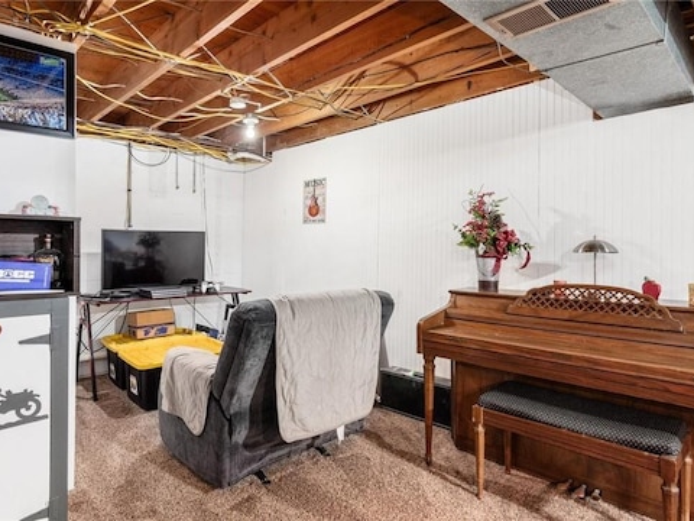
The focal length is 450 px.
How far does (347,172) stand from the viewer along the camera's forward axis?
4006 millimetres

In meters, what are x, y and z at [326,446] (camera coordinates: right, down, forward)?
(-0.13, 1.15, 2.74)

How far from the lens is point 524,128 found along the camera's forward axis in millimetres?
2877

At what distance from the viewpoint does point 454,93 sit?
3268 mm

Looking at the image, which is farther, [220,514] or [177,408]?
[177,408]

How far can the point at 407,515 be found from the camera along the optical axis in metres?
2.07

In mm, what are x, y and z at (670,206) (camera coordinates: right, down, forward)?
(1693, -285, 2391)

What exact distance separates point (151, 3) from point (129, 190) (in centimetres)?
241

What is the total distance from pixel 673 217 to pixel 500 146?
106 centimetres

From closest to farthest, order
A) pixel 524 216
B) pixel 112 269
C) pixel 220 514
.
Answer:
pixel 220 514 → pixel 524 216 → pixel 112 269

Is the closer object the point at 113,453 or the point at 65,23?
the point at 65,23

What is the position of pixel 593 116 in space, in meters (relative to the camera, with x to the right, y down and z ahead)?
(1.42, -0.83, 2.61)

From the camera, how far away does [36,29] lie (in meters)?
2.08

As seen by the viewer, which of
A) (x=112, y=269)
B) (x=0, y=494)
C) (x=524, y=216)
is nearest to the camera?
(x=0, y=494)

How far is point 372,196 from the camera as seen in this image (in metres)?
3.80

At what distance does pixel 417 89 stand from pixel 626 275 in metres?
1.99

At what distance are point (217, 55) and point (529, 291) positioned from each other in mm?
2451

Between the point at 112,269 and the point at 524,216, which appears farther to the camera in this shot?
the point at 112,269

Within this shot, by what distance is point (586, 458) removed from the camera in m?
2.34

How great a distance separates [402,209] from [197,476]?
2.33m

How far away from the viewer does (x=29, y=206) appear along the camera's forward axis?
6.27 feet

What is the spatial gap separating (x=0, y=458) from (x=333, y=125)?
3445 millimetres

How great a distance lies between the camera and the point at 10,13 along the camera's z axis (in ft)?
6.97
